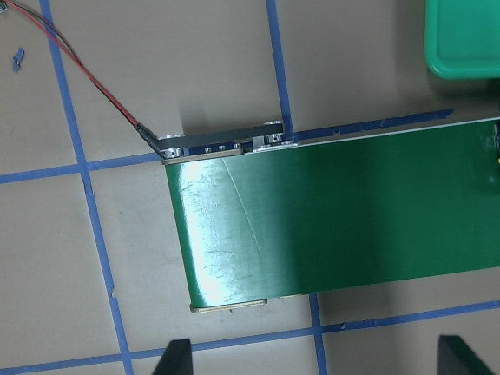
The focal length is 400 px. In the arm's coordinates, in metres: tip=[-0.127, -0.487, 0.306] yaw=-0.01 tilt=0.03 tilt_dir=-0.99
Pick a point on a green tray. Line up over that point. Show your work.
Green tray: at (490, 35)
Where the gripper would land: (290, 227)
Error right in the image ~ 0.222 m
Error up in the image ~ 0.196 m
Image right, in the arm's axes = (cos(yaw), sin(yaw)) = (cos(-0.01), sin(-0.01)) = (1.000, -0.010)
Image up, in the arm's axes = (-sin(yaw), cos(yaw)) = (0.010, 1.000)
Move = error right * image right + error up * image up = 0.222 * (1.000, -0.010) + 0.196 * (0.010, 1.000) = (0.224, 0.194) m
Target = tip + move = (-0.127, -0.487) + (0.224, 0.194) = (0.097, -0.293) m
Length of the move = sqrt(0.224**2 + 0.194**2) = 0.296 m
Lined up already (within 0.02 m)? 0.296 >= 0.02, so no
